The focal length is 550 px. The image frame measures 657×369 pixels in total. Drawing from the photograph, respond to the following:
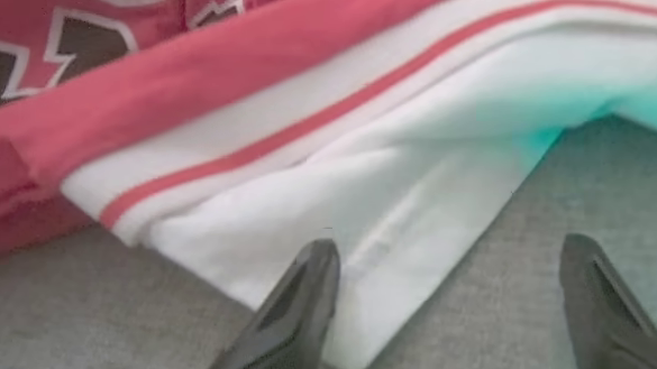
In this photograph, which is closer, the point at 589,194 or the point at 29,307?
the point at 589,194

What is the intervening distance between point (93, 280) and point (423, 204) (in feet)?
0.251

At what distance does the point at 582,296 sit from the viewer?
0.276ft

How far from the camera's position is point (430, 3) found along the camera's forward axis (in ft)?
0.405

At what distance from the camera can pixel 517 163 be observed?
0.117 metres

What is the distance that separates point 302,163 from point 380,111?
1.9cm

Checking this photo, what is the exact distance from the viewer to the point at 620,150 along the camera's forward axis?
11.6 centimetres

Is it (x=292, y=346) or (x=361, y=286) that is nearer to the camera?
(x=292, y=346)

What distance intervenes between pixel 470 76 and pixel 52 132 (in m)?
0.087

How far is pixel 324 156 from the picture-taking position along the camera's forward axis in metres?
0.115

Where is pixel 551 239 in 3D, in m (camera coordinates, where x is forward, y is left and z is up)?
(0.106, -0.045, -0.011)

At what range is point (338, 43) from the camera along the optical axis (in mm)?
126

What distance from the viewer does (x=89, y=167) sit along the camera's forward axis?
0.121 meters

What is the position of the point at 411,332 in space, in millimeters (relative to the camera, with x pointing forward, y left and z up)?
(102, -15, -28)

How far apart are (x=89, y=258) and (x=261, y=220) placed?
0.052 metres

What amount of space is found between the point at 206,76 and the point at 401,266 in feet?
0.192

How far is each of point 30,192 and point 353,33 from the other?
0.249ft

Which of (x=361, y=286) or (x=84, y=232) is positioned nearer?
(x=361, y=286)

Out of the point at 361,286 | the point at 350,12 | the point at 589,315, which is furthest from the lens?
the point at 350,12

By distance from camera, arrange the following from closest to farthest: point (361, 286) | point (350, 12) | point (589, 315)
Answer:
point (589, 315) < point (361, 286) < point (350, 12)

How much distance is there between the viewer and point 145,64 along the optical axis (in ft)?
0.435

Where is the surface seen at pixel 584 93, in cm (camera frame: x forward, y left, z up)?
(10.2, -5.0, 1.8)

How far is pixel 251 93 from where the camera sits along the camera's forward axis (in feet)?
0.415
